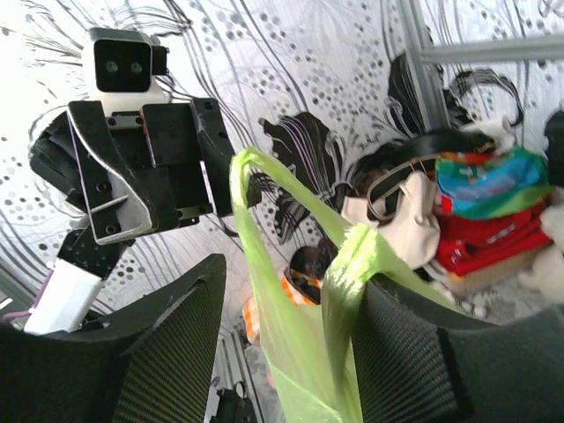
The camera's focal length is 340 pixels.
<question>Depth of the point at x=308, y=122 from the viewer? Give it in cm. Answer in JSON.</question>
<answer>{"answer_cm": 80.7}</answer>
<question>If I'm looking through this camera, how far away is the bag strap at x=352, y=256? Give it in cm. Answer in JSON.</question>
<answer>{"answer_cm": 12.1}</answer>
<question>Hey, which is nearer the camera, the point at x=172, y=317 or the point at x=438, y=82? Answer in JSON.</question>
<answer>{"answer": "point at x=172, y=317"}</answer>
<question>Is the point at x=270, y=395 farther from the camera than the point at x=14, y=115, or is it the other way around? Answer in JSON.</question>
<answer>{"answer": "point at x=270, y=395"}</answer>
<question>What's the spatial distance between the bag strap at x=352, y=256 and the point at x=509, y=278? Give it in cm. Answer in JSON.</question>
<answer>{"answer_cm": 74.6}</answer>
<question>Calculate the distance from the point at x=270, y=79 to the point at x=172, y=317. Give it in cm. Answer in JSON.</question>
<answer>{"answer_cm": 73.4}</answer>
